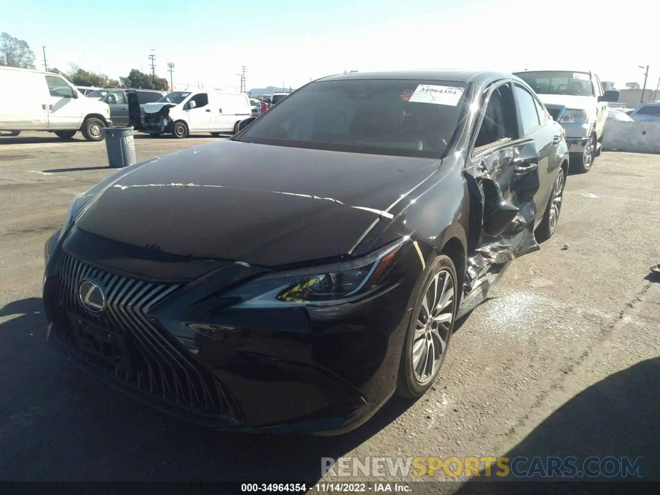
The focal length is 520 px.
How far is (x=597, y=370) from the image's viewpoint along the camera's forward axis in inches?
118

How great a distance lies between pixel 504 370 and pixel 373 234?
1.42 meters

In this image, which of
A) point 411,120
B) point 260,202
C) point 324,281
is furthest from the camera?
point 411,120

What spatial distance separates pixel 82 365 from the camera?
7.34ft

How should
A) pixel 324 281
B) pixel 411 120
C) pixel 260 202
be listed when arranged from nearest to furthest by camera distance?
pixel 324 281
pixel 260 202
pixel 411 120

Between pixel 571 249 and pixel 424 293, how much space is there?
138 inches

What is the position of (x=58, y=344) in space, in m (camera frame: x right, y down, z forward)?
(-1.23, 0.44, 2.34)

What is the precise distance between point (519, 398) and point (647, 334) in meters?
1.36

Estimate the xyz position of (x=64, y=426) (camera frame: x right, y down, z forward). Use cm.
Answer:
(-122, 82, 238)

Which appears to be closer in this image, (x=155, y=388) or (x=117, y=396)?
(x=155, y=388)

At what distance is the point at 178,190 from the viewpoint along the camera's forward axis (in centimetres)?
258

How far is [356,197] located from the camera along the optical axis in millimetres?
2383

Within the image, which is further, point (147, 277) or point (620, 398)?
point (620, 398)

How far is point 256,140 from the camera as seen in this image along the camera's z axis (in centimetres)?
354

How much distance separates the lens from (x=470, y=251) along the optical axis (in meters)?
3.12

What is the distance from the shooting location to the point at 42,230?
5516mm

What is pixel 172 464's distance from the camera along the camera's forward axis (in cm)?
217

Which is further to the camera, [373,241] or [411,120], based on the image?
[411,120]

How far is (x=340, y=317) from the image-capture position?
1951mm

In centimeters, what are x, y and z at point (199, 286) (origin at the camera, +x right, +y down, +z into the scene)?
(-49, 15, 194)

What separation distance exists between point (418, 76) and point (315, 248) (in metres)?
2.15

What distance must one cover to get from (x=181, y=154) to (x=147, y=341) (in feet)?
5.43

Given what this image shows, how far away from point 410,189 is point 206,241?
1.01 m
